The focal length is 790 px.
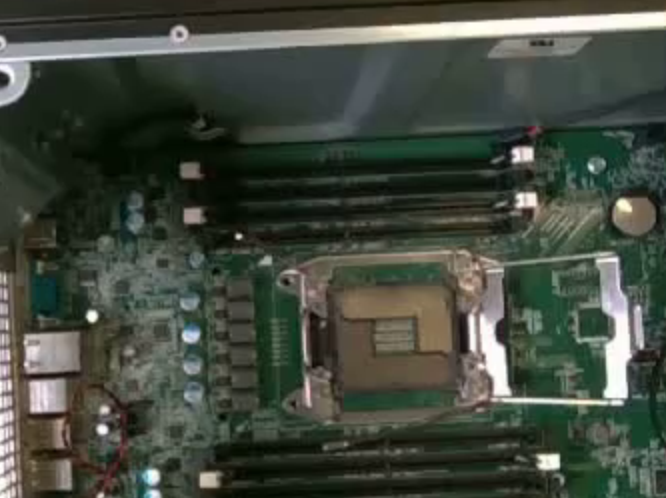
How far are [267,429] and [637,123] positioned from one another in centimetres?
21.8

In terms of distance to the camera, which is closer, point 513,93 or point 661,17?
point 661,17

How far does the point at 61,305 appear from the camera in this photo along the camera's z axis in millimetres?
347

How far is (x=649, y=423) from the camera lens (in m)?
0.370

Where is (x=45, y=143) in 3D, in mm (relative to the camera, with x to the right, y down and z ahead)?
(-101, -37, 269)

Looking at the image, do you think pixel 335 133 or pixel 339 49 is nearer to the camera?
pixel 339 49

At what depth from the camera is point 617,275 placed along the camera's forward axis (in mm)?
324

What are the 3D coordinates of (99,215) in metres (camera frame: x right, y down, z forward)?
(-0.108, -0.016, 0.355)

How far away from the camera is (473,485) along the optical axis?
355 millimetres

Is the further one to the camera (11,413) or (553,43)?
(11,413)

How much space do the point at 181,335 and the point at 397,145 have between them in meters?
0.132

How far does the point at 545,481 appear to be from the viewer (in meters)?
0.355

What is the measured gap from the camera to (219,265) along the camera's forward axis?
358mm

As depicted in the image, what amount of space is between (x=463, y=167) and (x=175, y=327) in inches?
5.92

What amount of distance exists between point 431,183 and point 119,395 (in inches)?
6.78

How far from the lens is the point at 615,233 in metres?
0.379

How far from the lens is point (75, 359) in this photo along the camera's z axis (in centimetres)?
32.0

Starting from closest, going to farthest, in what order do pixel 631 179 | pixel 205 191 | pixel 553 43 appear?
pixel 553 43, pixel 205 191, pixel 631 179

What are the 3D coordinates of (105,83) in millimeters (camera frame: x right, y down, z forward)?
(-71, -52, 241)

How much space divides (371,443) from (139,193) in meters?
0.155

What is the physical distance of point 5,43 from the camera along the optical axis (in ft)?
0.688

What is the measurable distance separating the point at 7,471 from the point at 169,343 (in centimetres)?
9.0

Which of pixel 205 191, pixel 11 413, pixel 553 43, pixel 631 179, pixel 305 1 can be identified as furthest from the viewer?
pixel 631 179
